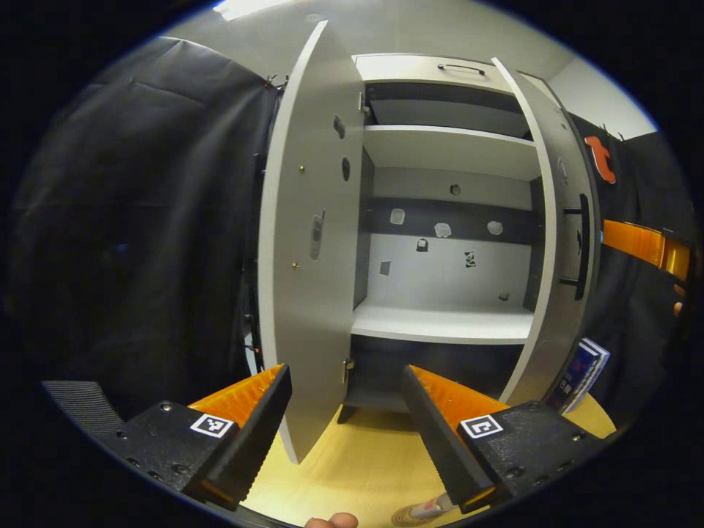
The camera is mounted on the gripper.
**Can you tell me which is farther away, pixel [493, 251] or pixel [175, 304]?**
pixel [493, 251]

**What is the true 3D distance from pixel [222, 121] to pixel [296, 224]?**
approx. 67.2 centimeters

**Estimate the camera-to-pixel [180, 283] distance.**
approx. 49.6 centimeters

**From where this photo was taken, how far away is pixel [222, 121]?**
approx. 51.8 centimeters

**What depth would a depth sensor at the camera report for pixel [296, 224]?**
approx. 19.2 centimeters

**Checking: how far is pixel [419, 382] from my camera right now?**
approx. 11.5 centimeters

